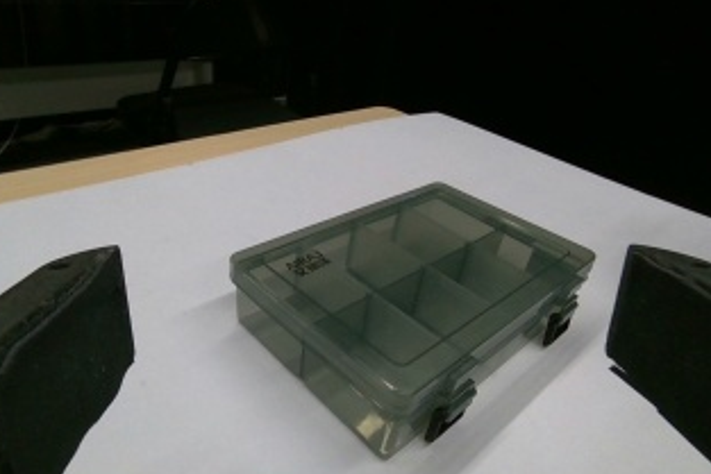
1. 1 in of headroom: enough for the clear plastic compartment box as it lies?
no
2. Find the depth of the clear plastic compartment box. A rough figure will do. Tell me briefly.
That's 10 in.
